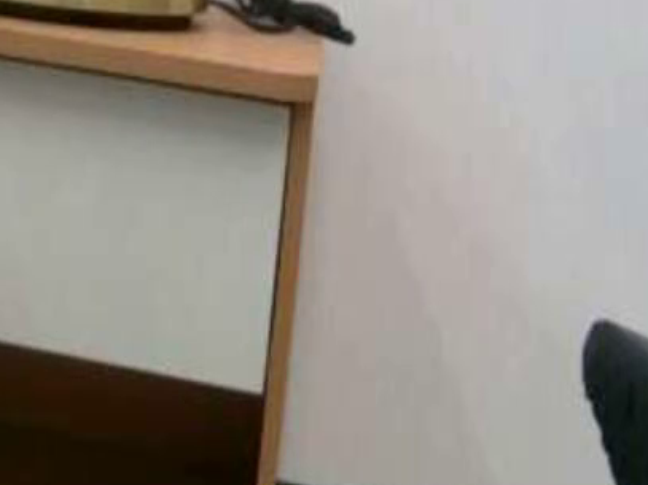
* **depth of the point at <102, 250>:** 0.497 m
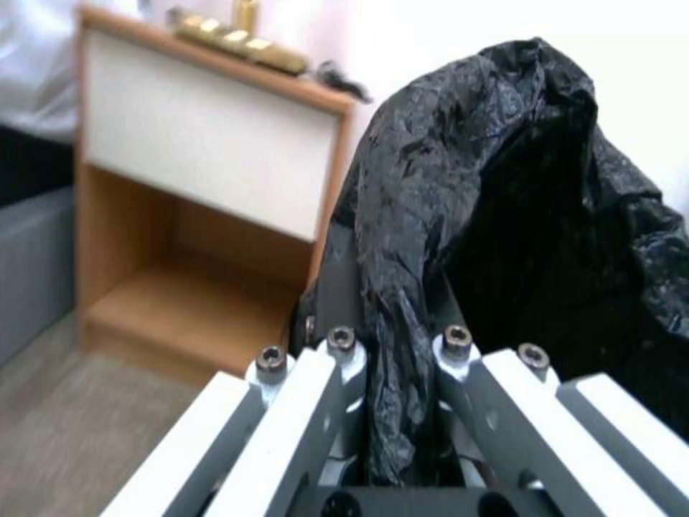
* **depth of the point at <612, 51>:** 0.713 m
